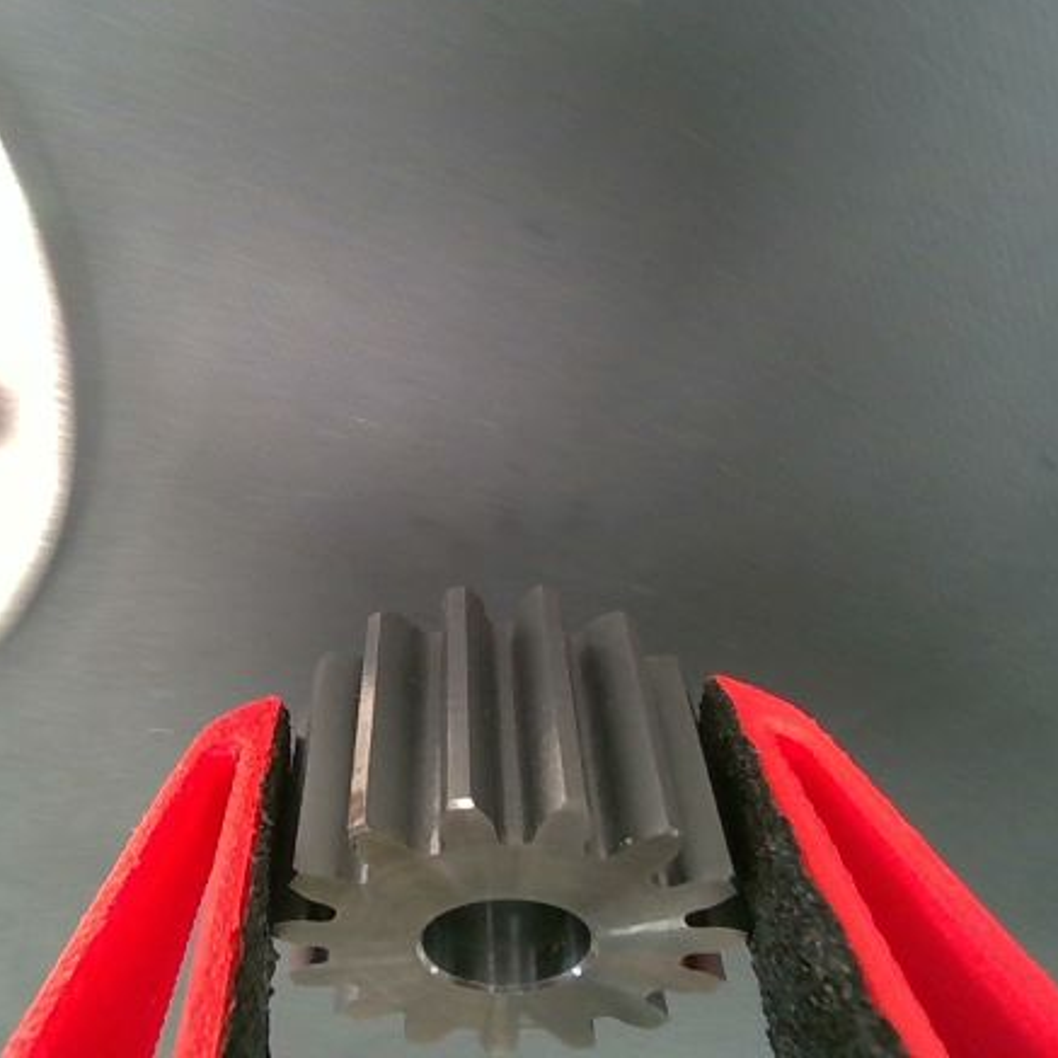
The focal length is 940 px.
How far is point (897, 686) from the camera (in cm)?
13.4
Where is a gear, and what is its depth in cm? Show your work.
Pixel: (512, 858)
Endpoints: (302, 789), (724, 850)
Size in the image = sqrt((724 - 302)^2 + (850 - 789)^2) = 426 px
Real size: about 3.6 cm
Distance from the camera = focal length * real size / size in the image = 940 * 3.6 / 426 = 7.9 cm
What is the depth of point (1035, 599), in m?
0.13
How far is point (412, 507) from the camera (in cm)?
12.3
